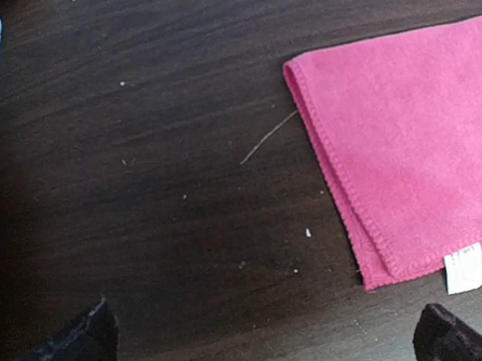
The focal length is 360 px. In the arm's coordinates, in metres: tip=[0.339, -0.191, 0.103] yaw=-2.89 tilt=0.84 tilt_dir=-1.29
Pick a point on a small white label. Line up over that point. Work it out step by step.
Small white label: pixel (465, 263)
Spot straight below the gripper: (271, 312)
Gap right in the image ~ 0.110 m
Gap up in the image ~ 0.020 m
Image right, in the arm's axes = (cos(yaw), sin(yaw)) = (cos(-2.89), sin(-2.89)) = (-0.969, -0.249)
Image up, in the arm's axes = (-sin(yaw), cos(yaw)) = (0.249, -0.969)
Move = gap right * image right + gap up * image up = 0.110 * (-0.969, -0.249) + 0.020 * (0.249, -0.969) = (-0.102, -0.047) m
Target = tip + move = (0.339, -0.191) + (-0.102, -0.047) = (0.237, -0.238) m
Distance to move = sqrt((-0.102)**2 + (-0.047)**2) = 0.112 m
Lined up already (within 0.02 m)? 0.112 >= 0.02, so no
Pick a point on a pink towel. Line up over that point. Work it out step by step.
Pink towel: pixel (453, 133)
Spot straight below the gripper: (271, 312)
Gap right in the image ~ 0.112 m
Gap up in the image ~ 0.098 m
Image right, in the arm's axes = (cos(yaw), sin(yaw)) = (cos(-2.89), sin(-2.89)) = (-0.969, -0.249)
Image up, in the arm's axes = (-sin(yaw), cos(yaw)) = (0.249, -0.969)
Move = gap right * image right + gap up * image up = 0.112 * (-0.969, -0.249) + 0.098 * (0.249, -0.969) = (-0.084, -0.123) m
Target = tip + move = (0.339, -0.191) + (-0.084, -0.123) = (0.255, -0.314) m
Distance to move = sqrt((-0.084)**2 + (-0.123)**2) = 0.149 m
Lined up already (within 0.02 m)? 0.149 >= 0.02, so no
